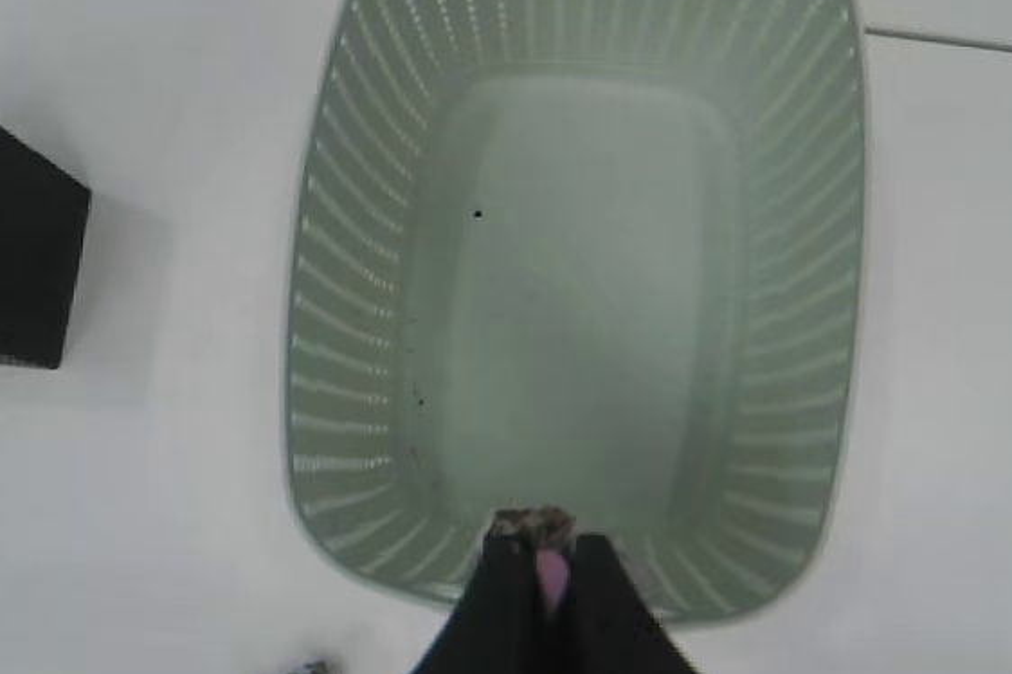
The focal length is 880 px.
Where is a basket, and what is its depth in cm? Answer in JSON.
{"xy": [580, 226], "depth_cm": 33.7}
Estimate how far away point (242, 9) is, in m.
0.35
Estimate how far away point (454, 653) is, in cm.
8.7
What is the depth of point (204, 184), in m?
0.34
